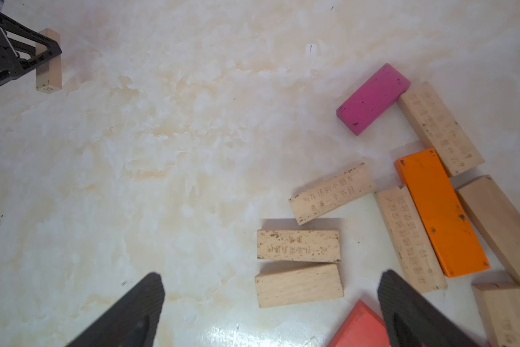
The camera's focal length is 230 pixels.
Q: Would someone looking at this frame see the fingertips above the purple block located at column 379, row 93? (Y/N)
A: N.
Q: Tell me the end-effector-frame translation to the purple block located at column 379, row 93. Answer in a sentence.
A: For the jaws to reach the purple block located at column 379, row 93, they need to travel 10.0 centimeters to the right, 4.2 centimeters up and 14.7 centimeters forward.
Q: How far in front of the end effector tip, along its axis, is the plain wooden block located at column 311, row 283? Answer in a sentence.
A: Only counting the approach direction, the plain wooden block located at column 311, row 283 is forward of the fingertip plane by 6.7 centimeters.
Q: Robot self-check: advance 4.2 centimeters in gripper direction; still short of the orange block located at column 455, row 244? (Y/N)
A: Y
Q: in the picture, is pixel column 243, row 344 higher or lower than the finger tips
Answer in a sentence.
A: Pixel column 243, row 344 is lower in the picture.
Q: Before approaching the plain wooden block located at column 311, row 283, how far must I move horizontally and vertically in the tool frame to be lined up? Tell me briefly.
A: Go 3.7 centimeters to the right and 9.1 centimeters down.
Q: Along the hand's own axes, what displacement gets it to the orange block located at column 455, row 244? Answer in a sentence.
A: You'd move 14.2 centimeters to the right, 4.5 centimeters down and 6.4 centimeters forward.
